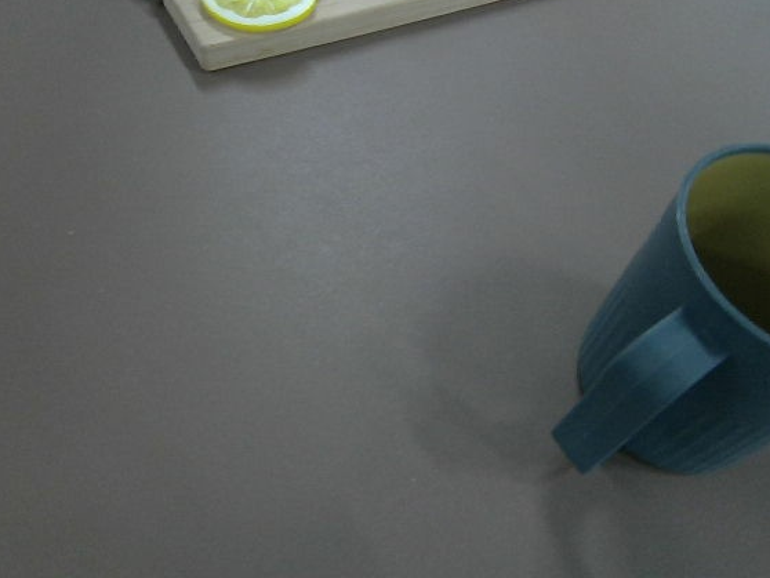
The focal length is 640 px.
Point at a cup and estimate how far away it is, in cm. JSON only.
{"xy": [727, 337], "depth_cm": 17.5}
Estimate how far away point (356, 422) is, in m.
0.236
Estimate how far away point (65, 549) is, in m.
0.198
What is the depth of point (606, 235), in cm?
30.7
